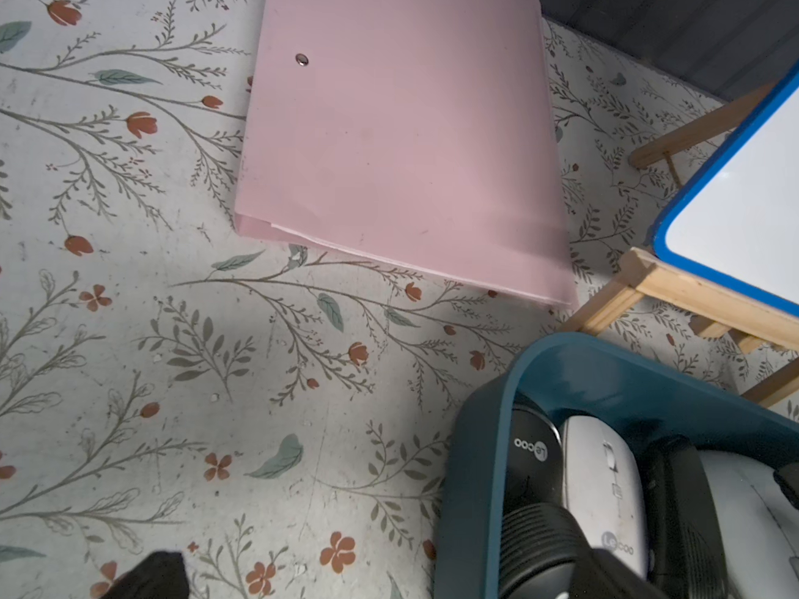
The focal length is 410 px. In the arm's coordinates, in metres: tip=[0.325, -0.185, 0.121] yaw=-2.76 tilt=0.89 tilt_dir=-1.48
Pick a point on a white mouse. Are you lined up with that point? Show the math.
White mouse: at (796, 588)
Going straight down, the gripper lands at: (293, 538)
Error right in the image ≈ 0.235 m
Error up in the image ≈ -0.022 m
Image right, in the arm's axes = (cos(yaw), sin(yaw)) = (cos(-2.76), sin(-2.76)) = (-0.928, -0.372)
Image up, in the arm's axes = (-sin(yaw), cos(yaw)) = (0.372, -0.928)
Move = error right × image right + error up × image up = 0.235 × (-0.928, -0.372) + (-0.022) × (0.372, -0.928) = (-0.226, -0.067) m
Goal = tip + move = (0.325, -0.185) + (-0.226, -0.067) = (0.099, -0.252) m
Length of the move = √((-0.226)² + (-0.067)²) = 0.236 m
Lined up (within 0.02 m)? 0.236 ≥ 0.02, so no
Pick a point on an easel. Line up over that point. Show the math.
Easel: at (730, 313)
Going straight down, the gripper lands at: (293, 538)
Error right in the image ≈ 0.204 m
Error up in the image ≈ 0.101 m
Image right, in the arm's axes = (cos(yaw), sin(yaw)) = (cos(-2.76), sin(-2.76)) = (-0.928, -0.372)
Image up, in the arm's axes = (-sin(yaw), cos(yaw)) = (0.372, -0.928)
Move = error right × image right + error up × image up = 0.204 × (-0.928, -0.372) + 0.101 × (0.372, -0.928) = (-0.152, -0.170) m
Goal = tip + move = (0.325, -0.185) + (-0.152, -0.170) = (0.173, -0.355) m
Length of the move = √((-0.152)² + (-0.170)²) = 0.228 m
Lined up before the move (within 0.02 m)? 0.228 ≥ 0.02, so no
